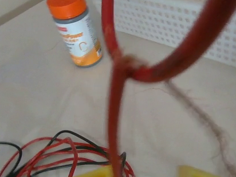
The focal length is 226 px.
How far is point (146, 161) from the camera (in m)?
0.254
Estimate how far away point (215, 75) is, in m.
0.326
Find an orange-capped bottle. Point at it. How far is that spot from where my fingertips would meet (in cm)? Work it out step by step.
Where the fingertips would meet: at (149, 176), depth ≈ 9.4 cm
Orange-capped bottle: at (76, 27), depth ≈ 31.3 cm
Ahead = object depth - fingertip depth = 31.3 - 9.4 = 21.9 cm
Right of the fingertips ≈ -9.9 cm
Down from the fingertips ≈ -12.9 cm
Straight-line distance = √(ahead² + right² + down²) = √(21.9² + (-9.9)² + (-12.9)²) = 27.3 cm
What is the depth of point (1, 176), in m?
0.261
